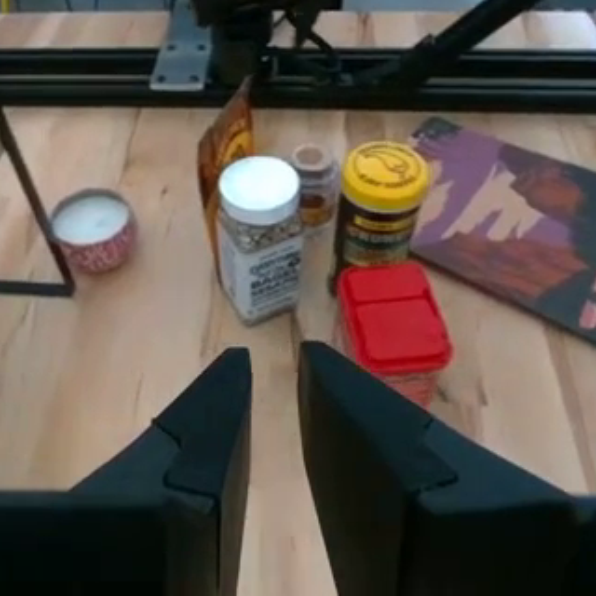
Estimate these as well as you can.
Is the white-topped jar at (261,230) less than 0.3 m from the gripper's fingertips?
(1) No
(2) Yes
2
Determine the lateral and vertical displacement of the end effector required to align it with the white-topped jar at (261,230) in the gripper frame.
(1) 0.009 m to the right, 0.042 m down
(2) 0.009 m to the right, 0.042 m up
1
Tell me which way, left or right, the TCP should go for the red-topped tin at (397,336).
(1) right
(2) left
1
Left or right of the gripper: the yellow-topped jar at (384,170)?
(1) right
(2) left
1
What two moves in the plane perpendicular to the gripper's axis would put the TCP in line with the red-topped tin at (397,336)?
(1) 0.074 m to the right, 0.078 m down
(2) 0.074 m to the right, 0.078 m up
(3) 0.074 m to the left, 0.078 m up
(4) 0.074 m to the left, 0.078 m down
1
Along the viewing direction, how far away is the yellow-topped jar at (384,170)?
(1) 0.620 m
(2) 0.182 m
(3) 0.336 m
3
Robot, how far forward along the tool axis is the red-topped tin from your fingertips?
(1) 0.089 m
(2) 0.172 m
2
